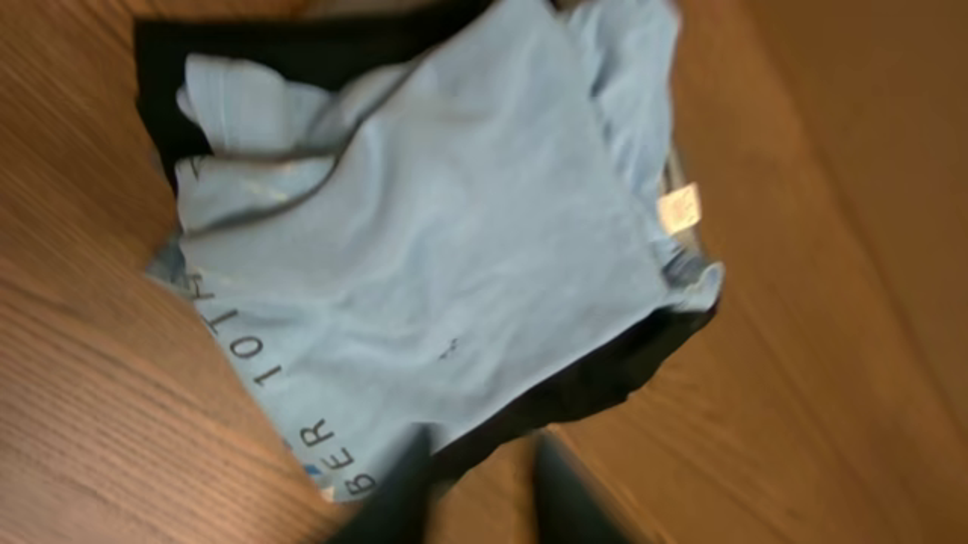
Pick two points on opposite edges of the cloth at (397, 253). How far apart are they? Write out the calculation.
True size ≈ 23.7 cm
Edges: (191, 291), (654, 207)
Size in the image = sqrt((654 - 191)^2 + (291 - 207)^2) = 471 px
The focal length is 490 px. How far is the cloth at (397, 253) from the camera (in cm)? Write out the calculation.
Distance from the camera = focal length * true size / size in the image = 490 * 23.7 / 471 = 24.7 cm
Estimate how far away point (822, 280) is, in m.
0.518
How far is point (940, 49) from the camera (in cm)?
35.2
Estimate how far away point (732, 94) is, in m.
0.444
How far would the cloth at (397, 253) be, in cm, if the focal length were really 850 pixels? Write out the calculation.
Distance from the camera = focal length * true size / size in the image = 850 * 23.7 / 471 = 42.8 cm
